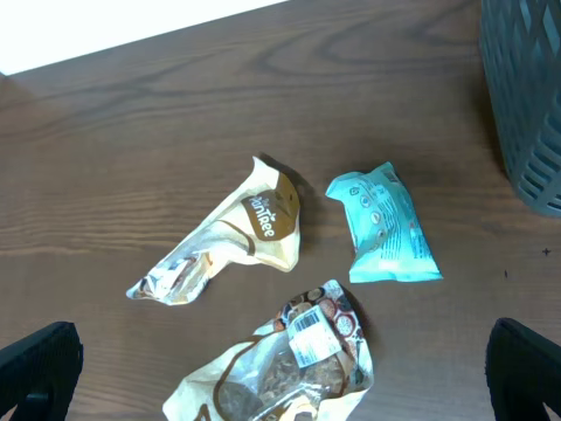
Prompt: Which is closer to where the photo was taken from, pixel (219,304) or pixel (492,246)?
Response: The closer one is pixel (492,246).

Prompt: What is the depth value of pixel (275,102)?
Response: 480 millimeters or so.

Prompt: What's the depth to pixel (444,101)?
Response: The camera is 414 millimeters from pixel (444,101).

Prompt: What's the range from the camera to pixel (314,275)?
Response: It's 394 millimeters away.

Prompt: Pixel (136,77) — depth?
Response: 574 millimeters from the camera.

